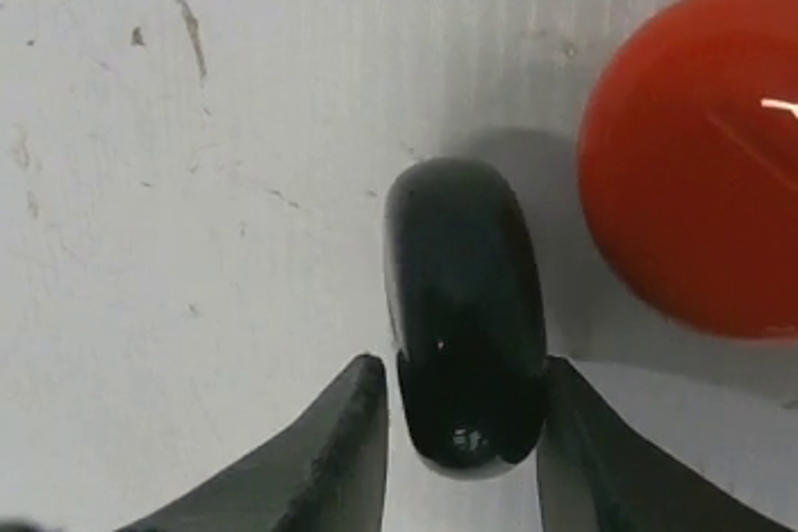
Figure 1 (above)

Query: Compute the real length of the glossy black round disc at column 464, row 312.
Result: I'd put the glossy black round disc at column 464, row 312 at 4.8 centimeters.
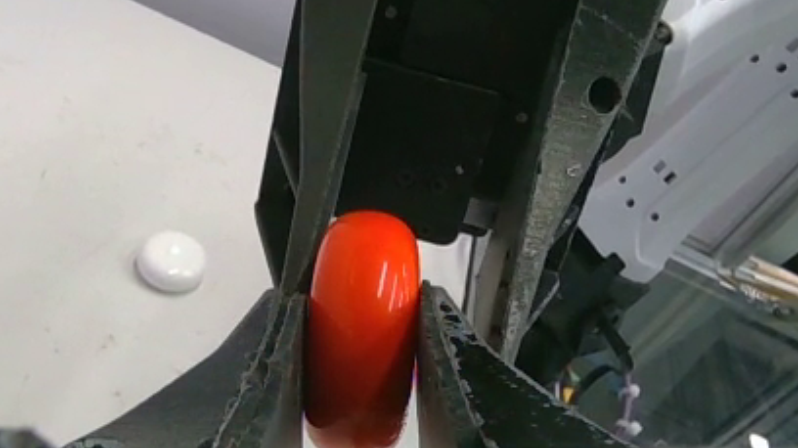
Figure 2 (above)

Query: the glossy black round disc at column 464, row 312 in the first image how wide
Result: About 2.3 centimeters across.
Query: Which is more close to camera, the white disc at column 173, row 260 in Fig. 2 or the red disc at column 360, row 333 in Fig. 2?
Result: The red disc is closer to the camera.
